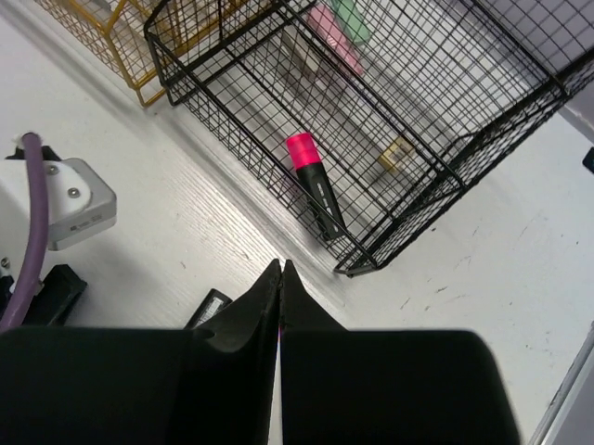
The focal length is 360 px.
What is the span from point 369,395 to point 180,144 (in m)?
0.384

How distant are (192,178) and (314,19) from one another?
0.660 feet

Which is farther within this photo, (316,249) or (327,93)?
(327,93)

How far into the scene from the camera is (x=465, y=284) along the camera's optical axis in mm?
392

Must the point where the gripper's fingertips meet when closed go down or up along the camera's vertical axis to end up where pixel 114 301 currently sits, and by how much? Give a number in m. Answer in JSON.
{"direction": "down", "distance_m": 0.052}

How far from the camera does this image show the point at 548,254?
1.360ft

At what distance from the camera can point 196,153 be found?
0.378 meters

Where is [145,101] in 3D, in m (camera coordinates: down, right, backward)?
(-0.134, -0.160, -0.381)

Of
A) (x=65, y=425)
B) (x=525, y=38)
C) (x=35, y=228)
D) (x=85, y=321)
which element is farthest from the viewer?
(x=525, y=38)

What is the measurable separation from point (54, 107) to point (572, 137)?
23.67 inches

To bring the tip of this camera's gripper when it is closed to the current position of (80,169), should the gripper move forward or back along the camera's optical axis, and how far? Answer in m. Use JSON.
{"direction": "forward", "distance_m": 0.049}

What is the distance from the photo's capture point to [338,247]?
37.8 centimetres

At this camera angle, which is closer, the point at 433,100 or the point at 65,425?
the point at 65,425

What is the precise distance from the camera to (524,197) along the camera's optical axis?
426 mm

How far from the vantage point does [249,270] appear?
1.187 ft

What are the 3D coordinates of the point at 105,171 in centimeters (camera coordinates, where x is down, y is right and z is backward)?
(-5.6, -19.2, -36.0)

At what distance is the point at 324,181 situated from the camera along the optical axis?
0.335 meters

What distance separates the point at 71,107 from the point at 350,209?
0.306 m

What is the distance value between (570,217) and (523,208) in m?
0.062

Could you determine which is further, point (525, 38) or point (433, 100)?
point (525, 38)

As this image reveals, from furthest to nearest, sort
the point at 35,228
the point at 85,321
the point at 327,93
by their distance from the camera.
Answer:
the point at 327,93, the point at 85,321, the point at 35,228

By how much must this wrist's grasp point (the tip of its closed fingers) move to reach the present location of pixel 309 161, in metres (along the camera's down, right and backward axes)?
(-0.078, 0.018, -0.186)

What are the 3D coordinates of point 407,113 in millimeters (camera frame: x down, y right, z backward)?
(-133, 128, -419)

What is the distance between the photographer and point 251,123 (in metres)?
0.391

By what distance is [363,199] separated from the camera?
39.2cm

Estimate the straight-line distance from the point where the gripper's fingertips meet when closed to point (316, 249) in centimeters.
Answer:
22.8

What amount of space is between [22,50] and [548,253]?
0.615 meters
